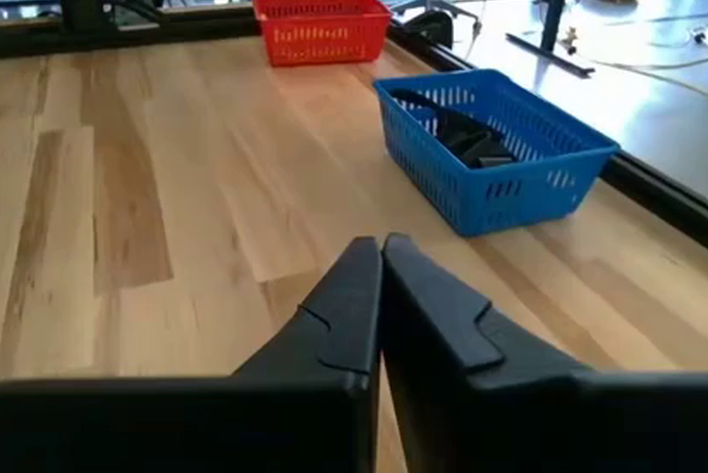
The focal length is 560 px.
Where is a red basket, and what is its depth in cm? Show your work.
Location: (323, 28)
Edges: (263, 32), (386, 24)
Span in pixels = √((386 − 263)² + (32 − 24)²) = 123 px
True span ≈ 13.7 cm
Depth = focal length × true span / span in pixels = 560 × 13.7 / 123 = 62.4 cm
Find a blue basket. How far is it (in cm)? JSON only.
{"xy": [524, 191], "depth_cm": 34.2}
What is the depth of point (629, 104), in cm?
270.6
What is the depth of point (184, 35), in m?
0.707
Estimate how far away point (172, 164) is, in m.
0.433
